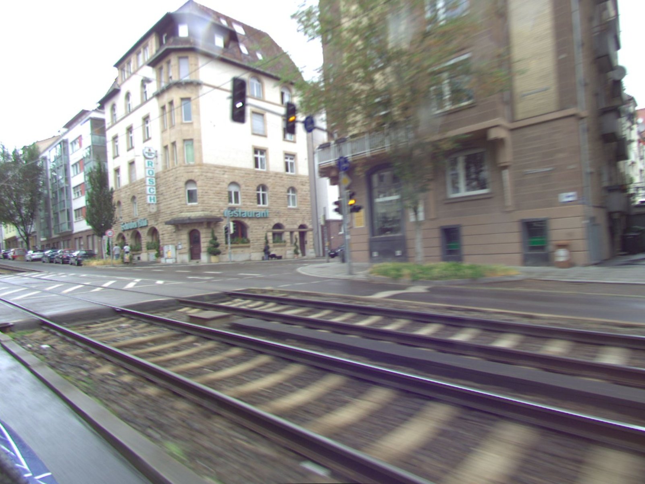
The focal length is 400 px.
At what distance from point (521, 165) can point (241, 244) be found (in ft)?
83.8

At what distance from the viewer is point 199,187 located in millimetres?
32733

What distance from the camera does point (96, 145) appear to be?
158 feet

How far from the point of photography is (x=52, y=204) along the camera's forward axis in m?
59.8

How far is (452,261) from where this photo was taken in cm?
1247

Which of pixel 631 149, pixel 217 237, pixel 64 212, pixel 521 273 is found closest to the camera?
pixel 521 273

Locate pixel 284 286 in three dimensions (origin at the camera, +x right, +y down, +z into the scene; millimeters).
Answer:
(-959, 1076, 10081)

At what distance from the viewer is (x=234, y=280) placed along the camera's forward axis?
1185 cm

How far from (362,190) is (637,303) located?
13.9 meters

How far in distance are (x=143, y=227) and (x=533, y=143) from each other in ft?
111

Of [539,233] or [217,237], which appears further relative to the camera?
[217,237]

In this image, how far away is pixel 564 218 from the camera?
13786 millimetres

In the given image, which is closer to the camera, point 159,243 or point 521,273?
point 521,273

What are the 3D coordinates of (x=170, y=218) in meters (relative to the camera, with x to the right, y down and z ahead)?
(-12.80, -1.95, 34.13)

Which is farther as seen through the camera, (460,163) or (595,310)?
(460,163)

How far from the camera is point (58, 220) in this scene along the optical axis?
55.7 m

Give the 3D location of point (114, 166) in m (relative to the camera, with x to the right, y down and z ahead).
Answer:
(-21.76, -7.69, 42.50)

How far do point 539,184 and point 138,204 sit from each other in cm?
3512

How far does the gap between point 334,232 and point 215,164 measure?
50.5 ft

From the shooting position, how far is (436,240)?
677 inches

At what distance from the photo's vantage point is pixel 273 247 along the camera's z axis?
123 feet

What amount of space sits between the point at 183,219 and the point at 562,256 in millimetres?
27348

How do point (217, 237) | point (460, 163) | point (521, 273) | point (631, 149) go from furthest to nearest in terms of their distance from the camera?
point (217, 237) > point (631, 149) > point (460, 163) > point (521, 273)
